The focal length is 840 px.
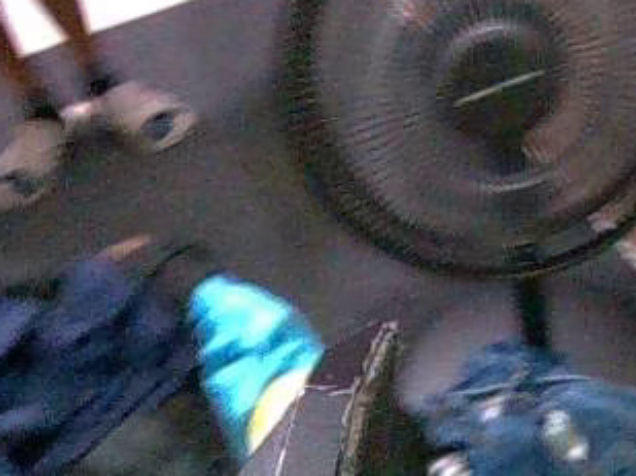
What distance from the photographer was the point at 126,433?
505 mm

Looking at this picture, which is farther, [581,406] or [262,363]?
[581,406]

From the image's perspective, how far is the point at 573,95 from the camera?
2.113 ft

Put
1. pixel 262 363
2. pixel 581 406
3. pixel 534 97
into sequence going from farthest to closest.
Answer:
pixel 581 406, pixel 534 97, pixel 262 363

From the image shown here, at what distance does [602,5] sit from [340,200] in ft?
0.83

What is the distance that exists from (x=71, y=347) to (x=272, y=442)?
17.41 inches

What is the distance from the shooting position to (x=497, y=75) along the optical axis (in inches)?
25.16

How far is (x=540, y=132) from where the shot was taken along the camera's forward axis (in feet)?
2.16

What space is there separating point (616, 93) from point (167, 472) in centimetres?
43.1

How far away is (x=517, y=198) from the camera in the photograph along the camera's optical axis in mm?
681

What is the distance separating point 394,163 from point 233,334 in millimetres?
271

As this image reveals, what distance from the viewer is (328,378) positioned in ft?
0.31

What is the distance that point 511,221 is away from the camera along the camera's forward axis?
68.6 cm

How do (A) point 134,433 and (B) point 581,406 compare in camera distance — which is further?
(B) point 581,406

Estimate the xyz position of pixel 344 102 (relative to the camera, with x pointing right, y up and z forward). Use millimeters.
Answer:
(21, 104, 652)

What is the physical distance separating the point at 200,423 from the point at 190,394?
0.061 ft

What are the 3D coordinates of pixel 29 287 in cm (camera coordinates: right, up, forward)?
(-16.8, -3.0, 52.4)

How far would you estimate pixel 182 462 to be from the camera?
19.51 inches

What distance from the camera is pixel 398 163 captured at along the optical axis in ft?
2.20

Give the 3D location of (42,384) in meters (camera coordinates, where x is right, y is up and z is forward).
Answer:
(-0.153, -0.083, 0.498)

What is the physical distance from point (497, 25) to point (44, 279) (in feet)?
1.20

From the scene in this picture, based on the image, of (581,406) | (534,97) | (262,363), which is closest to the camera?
(262,363)

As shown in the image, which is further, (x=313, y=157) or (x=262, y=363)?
(x=313, y=157)
